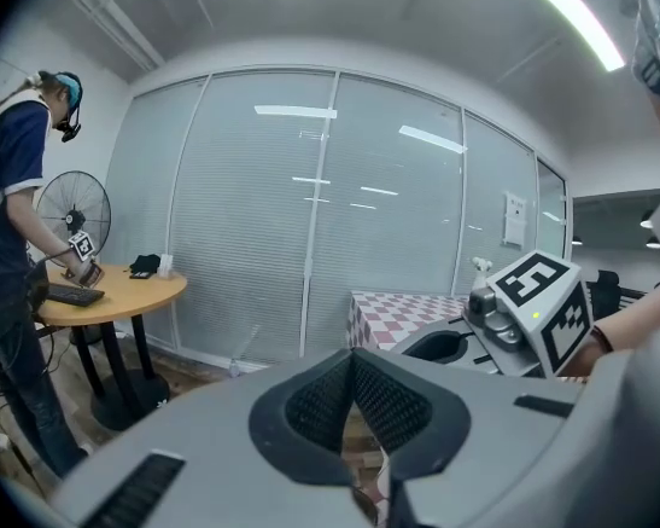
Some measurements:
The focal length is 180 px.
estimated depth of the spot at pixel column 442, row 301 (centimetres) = 104.5
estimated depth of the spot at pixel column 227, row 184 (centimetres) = 110.0
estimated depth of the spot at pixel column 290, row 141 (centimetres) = 107.0
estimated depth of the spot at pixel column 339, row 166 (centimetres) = 109.6
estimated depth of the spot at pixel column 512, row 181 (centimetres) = 110.4
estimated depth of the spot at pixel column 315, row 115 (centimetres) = 104.5
